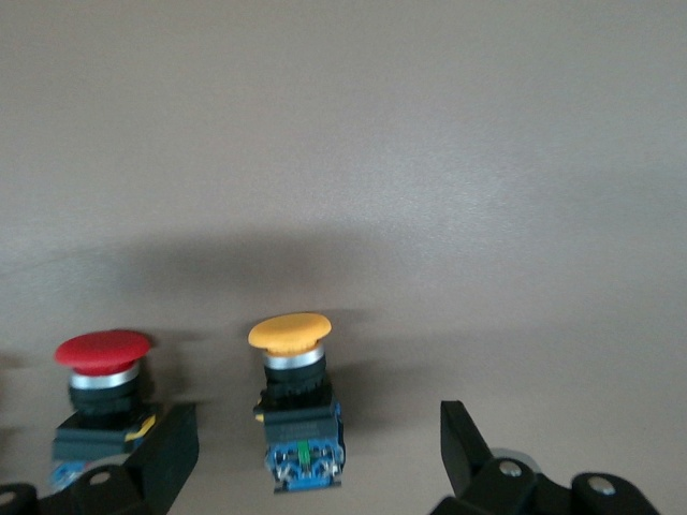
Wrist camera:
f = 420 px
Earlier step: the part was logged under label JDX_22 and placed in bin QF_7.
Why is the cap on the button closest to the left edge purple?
It's actually red, not purple.
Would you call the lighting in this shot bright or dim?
Dim
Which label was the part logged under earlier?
The part was logged under label JDX_22.
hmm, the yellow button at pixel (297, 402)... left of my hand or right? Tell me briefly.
Left for the yellow button at pixel (297, 402).
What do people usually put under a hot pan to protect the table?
A trivet
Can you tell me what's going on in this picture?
Two mushroom-shaped push buttons, one red and one yellow-orange, sit on a plain grey surface with black gripper fingers reaching in from the bottom edge.
